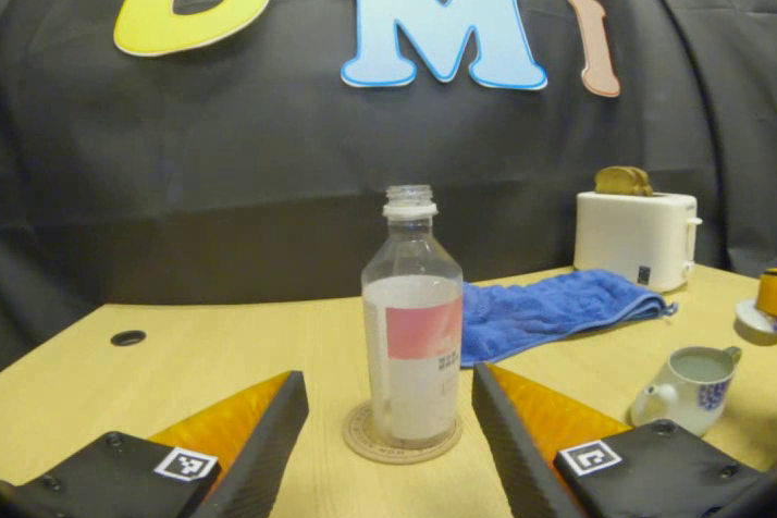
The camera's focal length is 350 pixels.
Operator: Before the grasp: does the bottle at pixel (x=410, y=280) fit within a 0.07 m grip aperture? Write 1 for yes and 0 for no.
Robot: 1
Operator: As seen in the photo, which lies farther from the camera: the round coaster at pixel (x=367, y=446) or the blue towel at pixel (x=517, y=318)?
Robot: blue towel
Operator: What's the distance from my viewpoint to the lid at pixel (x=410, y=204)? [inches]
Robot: 8.0
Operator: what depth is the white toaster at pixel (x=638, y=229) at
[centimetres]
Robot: 44.3
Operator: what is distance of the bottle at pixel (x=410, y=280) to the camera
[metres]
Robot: 0.190
